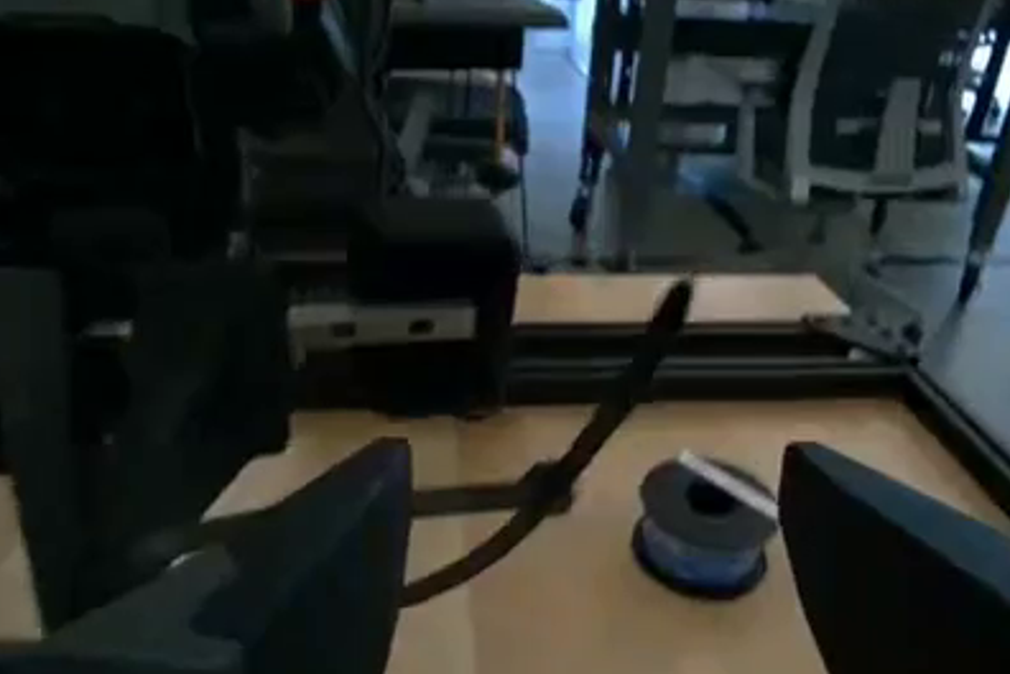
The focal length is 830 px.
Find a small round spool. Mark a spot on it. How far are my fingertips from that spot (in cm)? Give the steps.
Where the fingertips would meet: at (600, 477), depth ≈ 10.9 cm
Small round spool: at (705, 522), depth ≈ 38.7 cm
Ahead = object depth − fingertip depth = 38.7 − 10.9 = 27.8 cm
Right of the fingertips ≈ 7.6 cm
Down from the fingertips ≈ 6.8 cm
Straight-line distance = √(ahead² + right² + down²) = √(27.8² + 7.6² + 6.8²) = 29.6 cm
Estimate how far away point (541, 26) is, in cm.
93.1
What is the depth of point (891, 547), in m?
0.079
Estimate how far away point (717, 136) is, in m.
3.133
